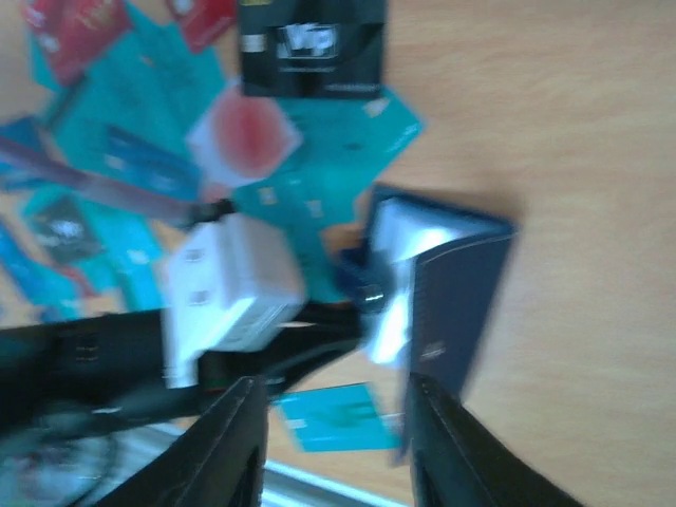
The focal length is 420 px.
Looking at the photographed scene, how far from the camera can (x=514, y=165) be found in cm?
19.7

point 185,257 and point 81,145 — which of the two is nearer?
point 185,257

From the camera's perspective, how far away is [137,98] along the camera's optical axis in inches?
10.61

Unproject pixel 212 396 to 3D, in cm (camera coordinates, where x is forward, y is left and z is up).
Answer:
(18.0, 5.3, -6.4)

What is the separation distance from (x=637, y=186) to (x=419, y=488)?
0.170 m

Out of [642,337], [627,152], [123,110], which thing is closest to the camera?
[627,152]

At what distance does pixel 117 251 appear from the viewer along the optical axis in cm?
33.0

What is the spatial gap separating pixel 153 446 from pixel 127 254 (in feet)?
0.701

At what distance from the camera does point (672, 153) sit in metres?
0.171

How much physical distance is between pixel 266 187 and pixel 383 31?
0.109 m

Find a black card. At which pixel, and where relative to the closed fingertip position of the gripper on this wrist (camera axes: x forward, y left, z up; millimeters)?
(312,42), offset (118, 12, 141)

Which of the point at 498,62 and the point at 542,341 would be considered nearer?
the point at 498,62

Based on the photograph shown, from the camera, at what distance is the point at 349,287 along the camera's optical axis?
0.797 feet

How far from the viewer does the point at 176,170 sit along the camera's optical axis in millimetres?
277

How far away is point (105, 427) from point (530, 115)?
0.237 m

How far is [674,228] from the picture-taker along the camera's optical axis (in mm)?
180

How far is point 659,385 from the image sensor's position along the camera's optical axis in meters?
0.204

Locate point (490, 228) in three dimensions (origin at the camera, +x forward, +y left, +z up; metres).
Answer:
(0.201, -0.075, 0.011)

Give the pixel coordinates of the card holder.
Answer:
[454,306]
